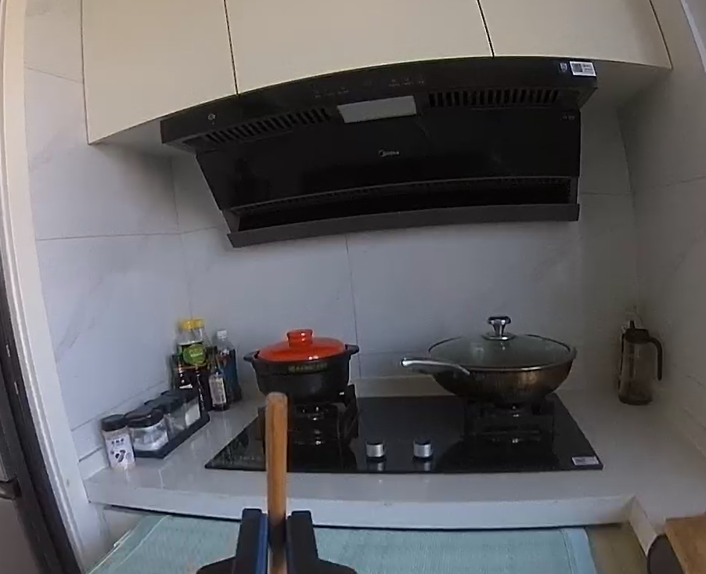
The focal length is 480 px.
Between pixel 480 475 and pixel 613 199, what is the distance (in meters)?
0.812

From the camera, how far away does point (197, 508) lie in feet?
2.439

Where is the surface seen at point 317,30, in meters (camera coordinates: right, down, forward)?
(-0.047, -0.504, 0.840)

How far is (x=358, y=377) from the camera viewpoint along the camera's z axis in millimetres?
1271

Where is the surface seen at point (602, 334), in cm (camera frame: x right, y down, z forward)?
(65.3, 8.9, 113.2)

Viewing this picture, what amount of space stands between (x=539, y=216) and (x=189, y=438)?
96.8 cm

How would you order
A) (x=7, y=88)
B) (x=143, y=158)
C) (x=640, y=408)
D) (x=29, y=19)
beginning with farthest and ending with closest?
1. (x=143, y=158)
2. (x=640, y=408)
3. (x=29, y=19)
4. (x=7, y=88)

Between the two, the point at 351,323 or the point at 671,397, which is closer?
the point at 671,397

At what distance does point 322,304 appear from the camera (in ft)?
4.181

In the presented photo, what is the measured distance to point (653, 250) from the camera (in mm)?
992

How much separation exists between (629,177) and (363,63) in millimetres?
738

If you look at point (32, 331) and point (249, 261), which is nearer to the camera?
point (32, 331)

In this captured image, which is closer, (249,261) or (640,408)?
(640,408)

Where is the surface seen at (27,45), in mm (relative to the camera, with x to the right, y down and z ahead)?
(-631, -561, 750)

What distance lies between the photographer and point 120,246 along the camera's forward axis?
1046 mm

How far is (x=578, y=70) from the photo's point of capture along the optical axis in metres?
0.771

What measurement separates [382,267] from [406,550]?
750 millimetres

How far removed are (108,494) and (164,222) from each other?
0.750 m

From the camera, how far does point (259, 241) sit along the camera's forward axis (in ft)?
3.973

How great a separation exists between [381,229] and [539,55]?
0.591 metres

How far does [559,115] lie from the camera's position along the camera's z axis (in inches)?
36.58

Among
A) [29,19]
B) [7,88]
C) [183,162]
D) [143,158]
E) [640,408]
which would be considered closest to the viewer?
[7,88]

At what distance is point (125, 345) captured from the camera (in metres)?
1.017
